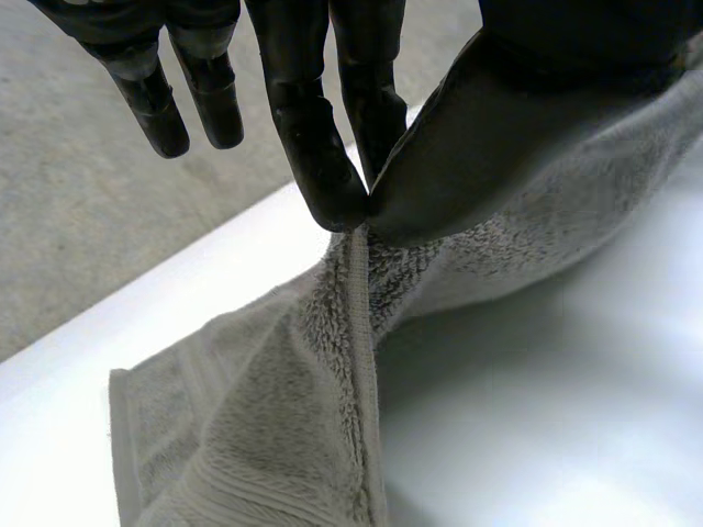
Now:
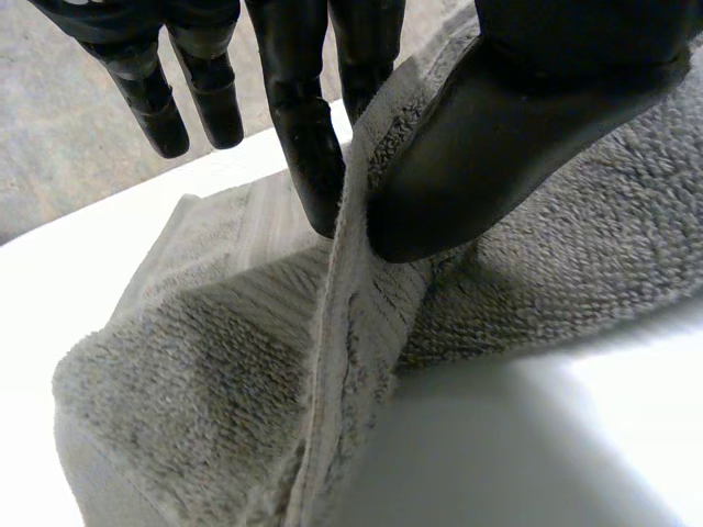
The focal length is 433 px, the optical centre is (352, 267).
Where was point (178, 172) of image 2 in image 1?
[64, 334]
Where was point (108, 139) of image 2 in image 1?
out of view
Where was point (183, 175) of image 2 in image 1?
[73, 336]
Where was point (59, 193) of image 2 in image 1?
out of view
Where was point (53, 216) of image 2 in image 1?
out of view
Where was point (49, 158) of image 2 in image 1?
out of view
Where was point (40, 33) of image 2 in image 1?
out of view
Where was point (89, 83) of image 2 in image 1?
out of view
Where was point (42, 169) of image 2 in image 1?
out of view
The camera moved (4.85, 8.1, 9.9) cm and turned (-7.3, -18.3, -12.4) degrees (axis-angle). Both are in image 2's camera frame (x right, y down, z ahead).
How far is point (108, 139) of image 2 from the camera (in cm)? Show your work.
In image 1: out of view, so can't triangulate
Depth ≈ 62.4 cm
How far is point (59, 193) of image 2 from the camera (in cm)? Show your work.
In image 1: out of view, so can't triangulate
Depth ≈ 63.6 cm
